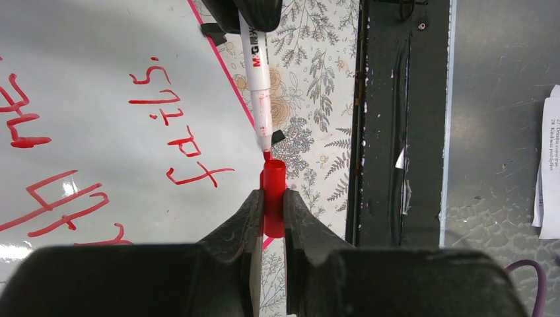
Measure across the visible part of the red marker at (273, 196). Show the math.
True size ≈ 3.8 cm
Edge pixels: (273, 160), (273, 237)
Apparent size = 237 - 160 = 77 px
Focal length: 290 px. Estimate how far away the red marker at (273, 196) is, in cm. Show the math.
Depth = focal length × true size / apparent size = 290 × 3.8 / 77 = 14.3 cm
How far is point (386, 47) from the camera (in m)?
0.386
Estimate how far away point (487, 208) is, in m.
0.413
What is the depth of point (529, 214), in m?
0.422
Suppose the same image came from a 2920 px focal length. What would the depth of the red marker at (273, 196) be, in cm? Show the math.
Depth = focal length × true size / apparent size = 2920 × 3.8 / 77 = 144.1 cm
